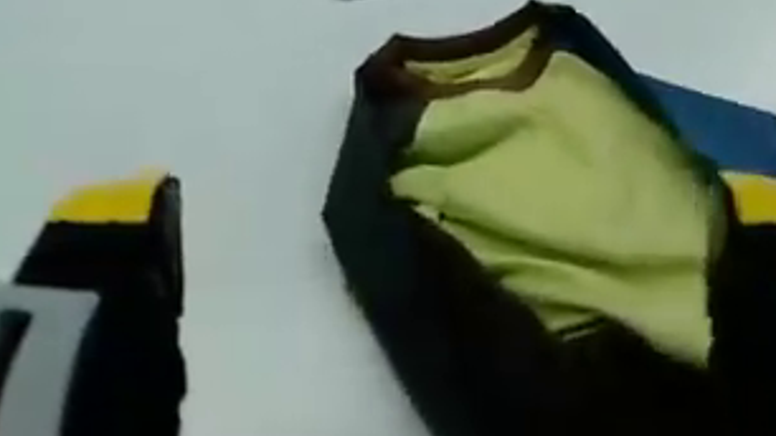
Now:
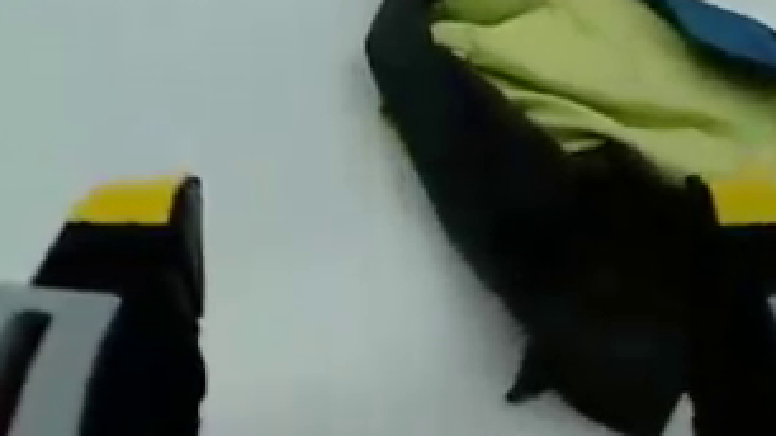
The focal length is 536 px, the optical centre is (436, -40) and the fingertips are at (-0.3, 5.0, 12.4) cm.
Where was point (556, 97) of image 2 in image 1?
[539, 256]
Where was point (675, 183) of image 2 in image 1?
[681, 359]
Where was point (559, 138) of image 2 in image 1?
[542, 312]
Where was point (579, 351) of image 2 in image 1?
out of view
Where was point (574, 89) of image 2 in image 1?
[559, 242]
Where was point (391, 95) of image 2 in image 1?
[353, 274]
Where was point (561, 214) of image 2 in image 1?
[551, 401]
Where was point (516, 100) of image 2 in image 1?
[492, 266]
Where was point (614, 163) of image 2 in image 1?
[612, 349]
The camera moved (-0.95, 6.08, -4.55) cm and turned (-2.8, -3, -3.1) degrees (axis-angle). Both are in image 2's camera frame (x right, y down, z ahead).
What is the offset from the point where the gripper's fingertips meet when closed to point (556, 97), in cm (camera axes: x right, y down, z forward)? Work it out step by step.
In image 1: (539, 256)
Lens distortion: too large to triangulate
Depth ≈ 28.1 cm
Right of the camera ≈ 6.5 cm
Down from the camera ≈ 7.5 cm
From the fingertips = (right, down, depth) − fingertips = (6.5, 7.5, 28.1) − (-0.3, 5.0, 12.4) = (6.8, 2.5, 15.7) cm
Between the fingers? no
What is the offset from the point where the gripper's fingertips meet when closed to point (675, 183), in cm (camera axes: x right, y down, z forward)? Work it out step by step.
In image 1: (681, 359)
Lens distortion: too large to triangulate
Depth ≈ 20.5 cm
Right of the camera ≈ 10.6 cm
Down from the camera ≈ 9.9 cm
From the fingertips = (right, down, depth) − fingertips = (10.6, 9.9, 20.5) − (-0.3, 5.0, 12.4) = (10.9, 4.9, 8.1) cm
Between the fingers? no
